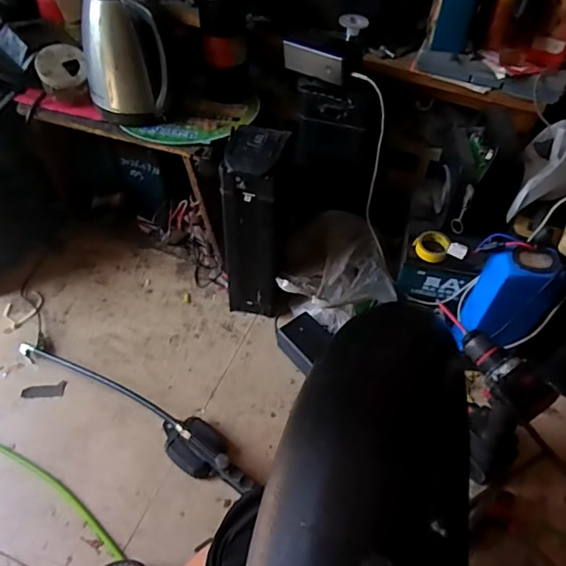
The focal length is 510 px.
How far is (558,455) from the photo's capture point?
0.837m

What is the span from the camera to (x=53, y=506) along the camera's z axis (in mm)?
782

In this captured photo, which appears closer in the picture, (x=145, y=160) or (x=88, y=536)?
(x=88, y=536)

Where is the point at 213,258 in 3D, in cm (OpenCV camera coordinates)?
(-14.7, -5.1, 108.4)

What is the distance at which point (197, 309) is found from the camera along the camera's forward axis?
1.019 metres

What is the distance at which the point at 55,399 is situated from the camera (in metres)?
0.898

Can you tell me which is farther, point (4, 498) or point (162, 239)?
point (162, 239)

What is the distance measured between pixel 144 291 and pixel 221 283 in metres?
0.157

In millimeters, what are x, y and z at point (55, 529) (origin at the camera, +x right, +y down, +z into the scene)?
(-340, 367, 761)

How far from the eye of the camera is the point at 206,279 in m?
1.061

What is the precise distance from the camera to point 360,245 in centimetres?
92.6

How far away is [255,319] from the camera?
1003 mm

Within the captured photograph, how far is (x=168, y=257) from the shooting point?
1106mm

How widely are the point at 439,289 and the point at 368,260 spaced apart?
13.5 cm

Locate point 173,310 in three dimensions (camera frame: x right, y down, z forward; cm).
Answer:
(-21.8, 5.4, 101.9)

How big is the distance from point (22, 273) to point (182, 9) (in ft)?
2.020

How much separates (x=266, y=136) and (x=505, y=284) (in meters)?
0.424

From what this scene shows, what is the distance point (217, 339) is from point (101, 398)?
22.8cm

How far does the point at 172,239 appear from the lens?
109.7 cm

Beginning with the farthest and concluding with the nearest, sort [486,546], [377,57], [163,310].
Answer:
[163,310], [377,57], [486,546]

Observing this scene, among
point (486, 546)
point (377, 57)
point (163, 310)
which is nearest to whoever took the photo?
point (486, 546)

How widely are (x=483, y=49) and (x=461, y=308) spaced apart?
44.0 cm

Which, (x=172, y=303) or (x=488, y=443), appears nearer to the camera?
(x=488, y=443)
